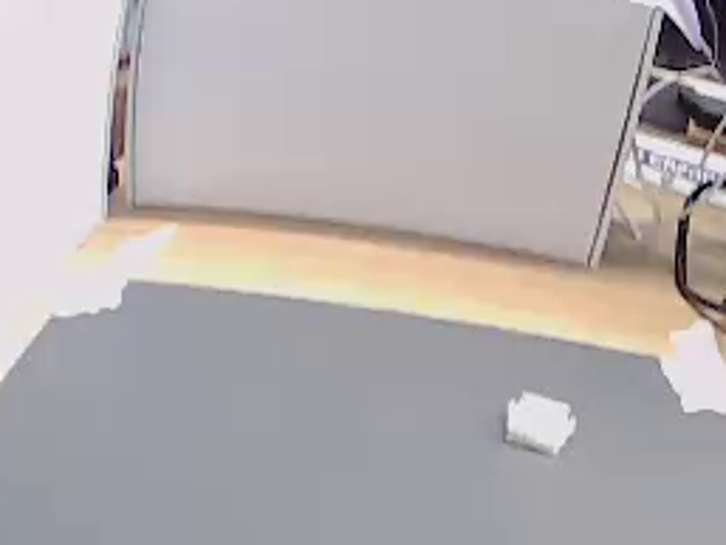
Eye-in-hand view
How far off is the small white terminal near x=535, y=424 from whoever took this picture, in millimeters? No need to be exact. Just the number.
349
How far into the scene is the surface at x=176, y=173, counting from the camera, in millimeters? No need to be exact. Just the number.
538
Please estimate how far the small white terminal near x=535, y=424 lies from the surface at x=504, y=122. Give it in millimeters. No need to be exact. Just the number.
197
